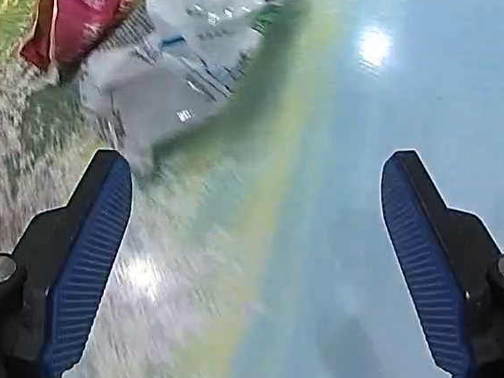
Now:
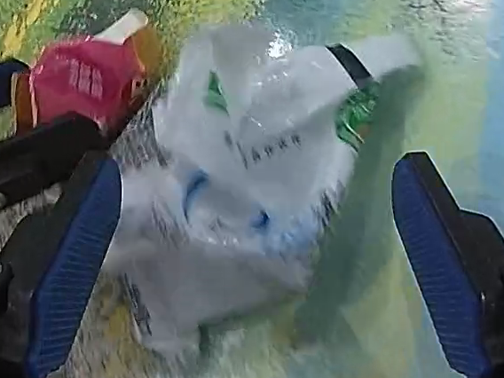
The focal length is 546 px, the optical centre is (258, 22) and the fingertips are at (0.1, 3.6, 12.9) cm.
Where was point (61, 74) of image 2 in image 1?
out of view
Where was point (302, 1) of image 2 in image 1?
out of view
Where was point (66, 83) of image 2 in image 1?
[77, 0]
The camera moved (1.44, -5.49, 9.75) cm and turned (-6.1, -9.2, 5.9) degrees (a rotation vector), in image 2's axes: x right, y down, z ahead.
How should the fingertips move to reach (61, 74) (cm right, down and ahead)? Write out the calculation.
Same point in image 1: out of view, so can't triangulate
Depth ≈ 17.4 cm
Right of the camera ≈ -6.6 cm
Down from the camera ≈ 1.7 cm
Offset = (right, down, depth) − fingertips = (-6.6, 1.7, 17.4) − (0.1, 3.6, 12.9) = (-6.7, -1.9, 4.5) cm
If I closed now, would that point be between the fingertips? no
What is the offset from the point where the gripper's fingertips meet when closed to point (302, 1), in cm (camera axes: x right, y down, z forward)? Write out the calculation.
Same point in image 1: out of view, so can't triangulate
Depth ≈ 19.2 cm
Right of the camera = (x − centre x) × depth / focal length = (302 − 258) × 19.2 / 546 = 1.5 cm
Down from the camera = (y − centre y) × depth / focal length = (1 − 22) × 19.2 / 546 = -0.7 cm
Offset = (right, down, depth) − fingertips = (1.5, -0.7, 19.2) − (0.1, 3.6, 12.9) = (1.4, -4.3, 6.3) cm
If I closed now, would that point be between the fingertips? no
